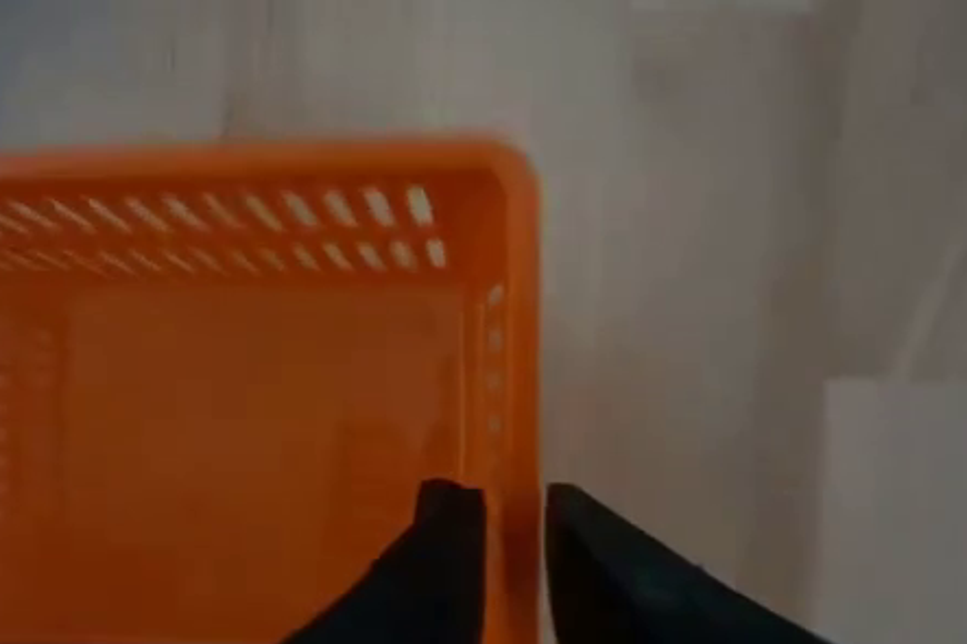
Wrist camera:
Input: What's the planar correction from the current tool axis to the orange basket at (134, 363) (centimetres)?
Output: left by 8.8, then up by 0.6
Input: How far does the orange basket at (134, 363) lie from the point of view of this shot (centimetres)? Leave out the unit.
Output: 16.7
